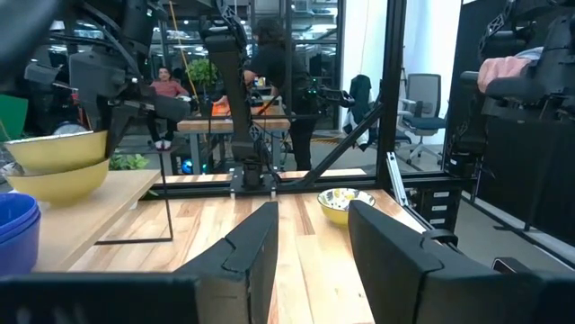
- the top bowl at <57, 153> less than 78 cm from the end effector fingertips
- yes
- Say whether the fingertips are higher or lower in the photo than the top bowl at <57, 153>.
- lower
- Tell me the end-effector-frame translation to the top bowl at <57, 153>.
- 29.1 cm left / 5.0 cm down / 23.3 cm forward
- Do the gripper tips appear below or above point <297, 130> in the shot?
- below
